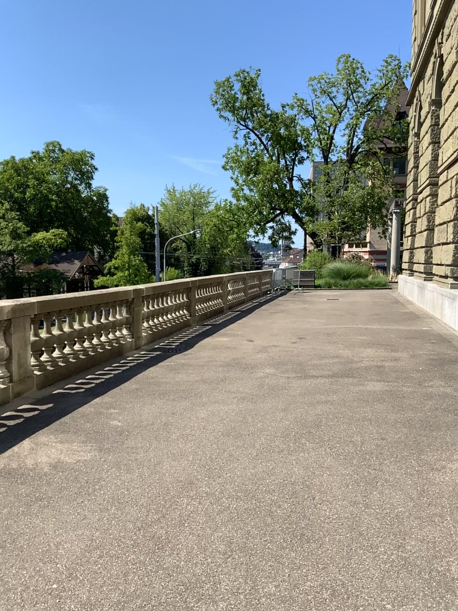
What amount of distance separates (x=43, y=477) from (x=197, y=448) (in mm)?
1132

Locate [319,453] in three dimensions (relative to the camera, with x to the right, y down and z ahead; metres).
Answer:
(0.69, 1.16, 3.84)

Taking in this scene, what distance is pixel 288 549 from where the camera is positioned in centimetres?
257

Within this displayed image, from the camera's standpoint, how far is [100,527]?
9.27 feet

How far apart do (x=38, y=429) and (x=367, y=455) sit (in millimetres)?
2934

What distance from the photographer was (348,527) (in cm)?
278

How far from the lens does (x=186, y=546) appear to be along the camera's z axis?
261cm

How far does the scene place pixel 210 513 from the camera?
9.71 ft

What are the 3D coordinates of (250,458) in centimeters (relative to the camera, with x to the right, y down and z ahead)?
(17, 117, 376)

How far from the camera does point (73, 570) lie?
2.43 metres

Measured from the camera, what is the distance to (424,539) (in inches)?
105

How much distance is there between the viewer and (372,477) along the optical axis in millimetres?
3395

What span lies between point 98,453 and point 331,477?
177cm

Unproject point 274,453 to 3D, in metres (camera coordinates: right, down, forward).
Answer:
(0.35, 1.17, 3.86)

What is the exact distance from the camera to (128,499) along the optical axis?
3166 mm
